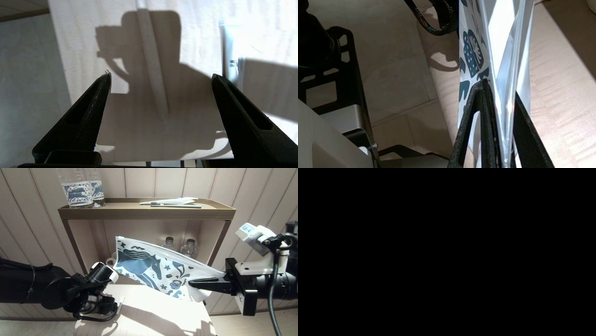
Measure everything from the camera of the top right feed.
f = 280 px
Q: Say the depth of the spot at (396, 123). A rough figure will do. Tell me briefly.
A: 124 cm from the camera.
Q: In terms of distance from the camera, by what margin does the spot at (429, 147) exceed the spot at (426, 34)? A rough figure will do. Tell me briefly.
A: Roughly 68 cm.
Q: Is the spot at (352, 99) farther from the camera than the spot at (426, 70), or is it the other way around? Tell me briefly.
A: The spot at (426, 70), I'd say.
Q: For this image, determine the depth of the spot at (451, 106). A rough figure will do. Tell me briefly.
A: 37 cm, roughly.
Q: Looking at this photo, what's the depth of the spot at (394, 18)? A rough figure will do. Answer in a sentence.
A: I'd say 161 cm.
